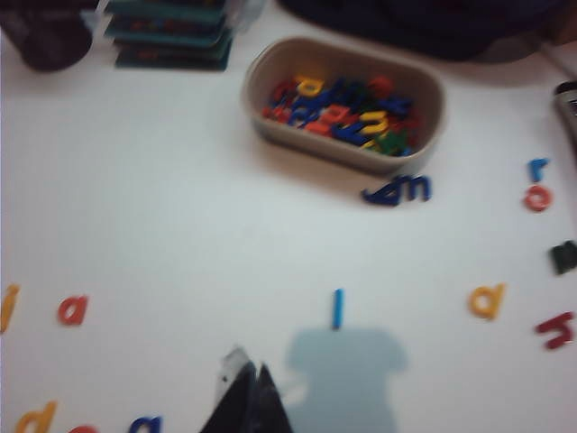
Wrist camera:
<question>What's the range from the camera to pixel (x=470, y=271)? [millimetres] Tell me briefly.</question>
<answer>357 millimeters or so.</answer>
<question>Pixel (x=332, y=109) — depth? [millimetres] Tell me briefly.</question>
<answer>425 millimeters from the camera.</answer>
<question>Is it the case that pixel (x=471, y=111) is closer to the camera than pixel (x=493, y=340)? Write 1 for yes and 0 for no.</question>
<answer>0</answer>
